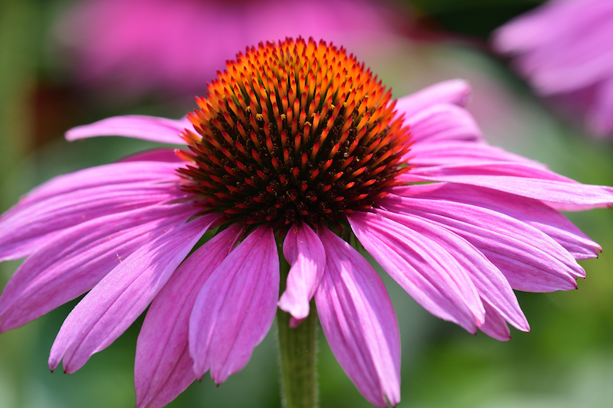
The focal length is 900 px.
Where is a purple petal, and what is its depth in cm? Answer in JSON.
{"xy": [500, 242], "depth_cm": 12.2}
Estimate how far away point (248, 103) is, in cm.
14.3
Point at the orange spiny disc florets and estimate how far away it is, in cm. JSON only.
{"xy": [294, 137], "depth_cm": 13.7}
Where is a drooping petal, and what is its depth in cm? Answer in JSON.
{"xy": [513, 210], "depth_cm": 13.1}
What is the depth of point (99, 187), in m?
0.146
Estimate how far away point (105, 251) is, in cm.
13.0
